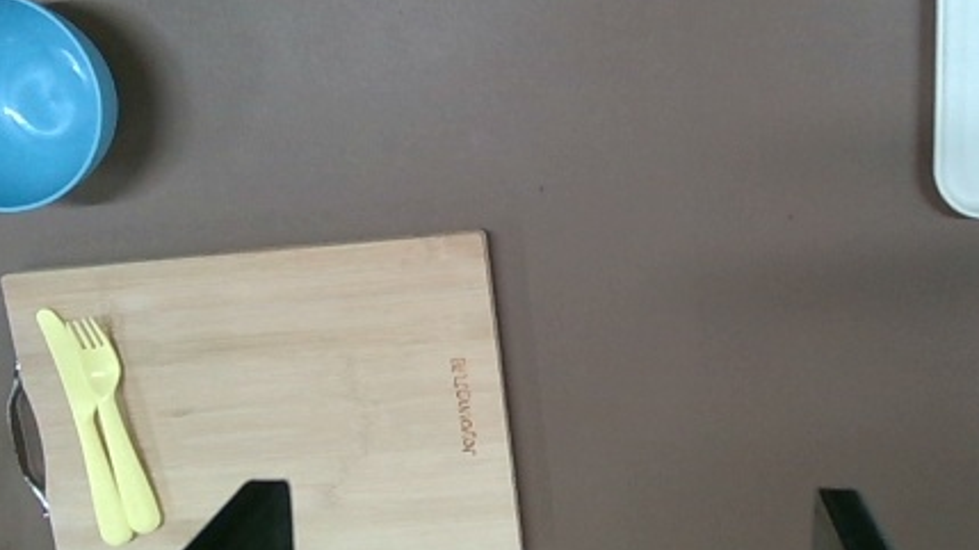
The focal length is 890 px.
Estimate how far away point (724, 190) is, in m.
0.591
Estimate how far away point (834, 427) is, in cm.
61.4
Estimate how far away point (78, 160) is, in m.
0.566
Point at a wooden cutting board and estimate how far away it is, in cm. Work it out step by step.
Position in the image: (336, 370)
Edges: (41, 439), (503, 397)
Apparent size = sqrt((503 - 41)**2 + (439 - 397)**2) = 464 px
True size ~ 32.2 cm
Distance from the camera = focal length * true size / apparent size = 890 * 32.2 / 464 = 61.8 cm
